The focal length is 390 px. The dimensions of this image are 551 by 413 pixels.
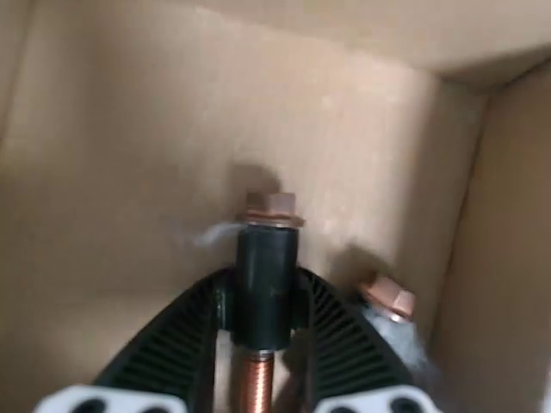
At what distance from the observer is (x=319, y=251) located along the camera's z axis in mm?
136

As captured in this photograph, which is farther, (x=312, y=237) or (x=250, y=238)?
(x=312, y=237)

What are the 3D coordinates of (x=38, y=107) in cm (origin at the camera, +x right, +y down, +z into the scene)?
(-8.0, -3.2, 12.7)

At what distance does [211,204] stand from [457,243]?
88 millimetres

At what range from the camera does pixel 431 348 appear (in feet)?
0.454

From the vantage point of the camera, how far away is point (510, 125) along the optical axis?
0.127 metres

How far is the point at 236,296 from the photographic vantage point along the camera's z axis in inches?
4.39

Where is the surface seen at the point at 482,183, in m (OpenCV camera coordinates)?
(0.067, -0.008, 0.133)

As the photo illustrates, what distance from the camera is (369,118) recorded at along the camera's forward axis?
0.137 m

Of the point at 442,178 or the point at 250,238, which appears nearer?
the point at 250,238

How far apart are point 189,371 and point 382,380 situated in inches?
1.58

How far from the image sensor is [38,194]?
0.127 m

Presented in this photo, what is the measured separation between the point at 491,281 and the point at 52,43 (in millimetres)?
160

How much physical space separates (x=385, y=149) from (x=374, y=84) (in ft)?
0.075

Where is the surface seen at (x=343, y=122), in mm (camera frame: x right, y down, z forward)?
(20, -30, 136)

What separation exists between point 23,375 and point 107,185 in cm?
7.0

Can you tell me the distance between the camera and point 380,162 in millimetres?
137

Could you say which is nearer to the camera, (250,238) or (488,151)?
(250,238)

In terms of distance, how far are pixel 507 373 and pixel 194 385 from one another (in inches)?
3.30

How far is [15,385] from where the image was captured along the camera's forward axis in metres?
0.129

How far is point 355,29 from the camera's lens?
125 mm
